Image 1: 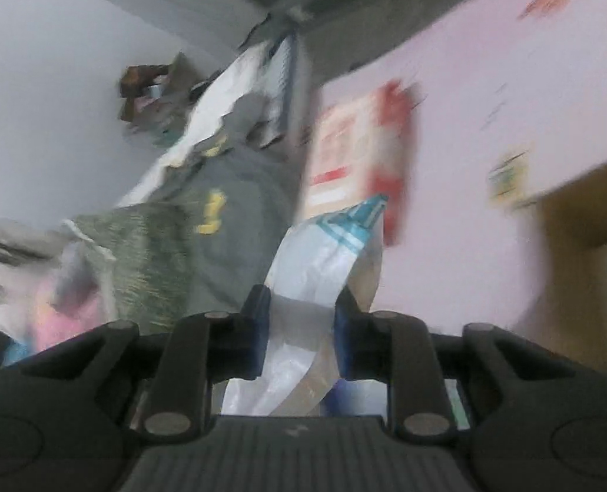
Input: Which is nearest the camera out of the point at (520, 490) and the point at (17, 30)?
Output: point at (520, 490)
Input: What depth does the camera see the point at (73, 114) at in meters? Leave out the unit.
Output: 2.56
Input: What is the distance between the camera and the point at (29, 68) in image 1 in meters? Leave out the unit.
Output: 2.36
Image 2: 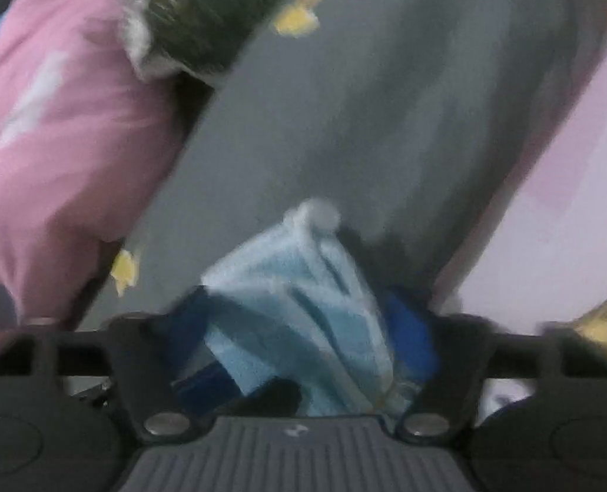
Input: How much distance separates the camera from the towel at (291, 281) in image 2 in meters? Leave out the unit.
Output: 0.12
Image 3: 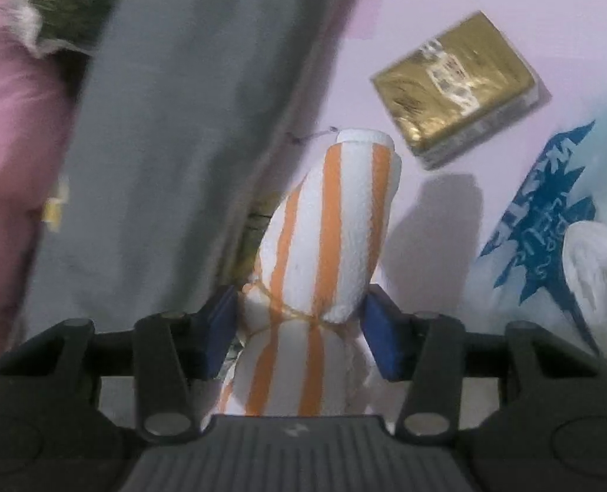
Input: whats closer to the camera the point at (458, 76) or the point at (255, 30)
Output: point at (458, 76)
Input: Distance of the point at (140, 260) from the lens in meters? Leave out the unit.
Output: 0.25
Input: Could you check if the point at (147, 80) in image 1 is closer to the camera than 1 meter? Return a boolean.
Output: False
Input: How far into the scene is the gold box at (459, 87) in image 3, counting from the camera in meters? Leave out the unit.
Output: 0.20
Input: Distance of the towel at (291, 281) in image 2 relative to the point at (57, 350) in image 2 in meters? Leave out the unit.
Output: 0.07
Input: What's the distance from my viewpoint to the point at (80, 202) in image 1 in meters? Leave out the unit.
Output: 2.55
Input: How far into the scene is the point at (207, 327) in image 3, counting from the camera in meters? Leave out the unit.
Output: 0.10
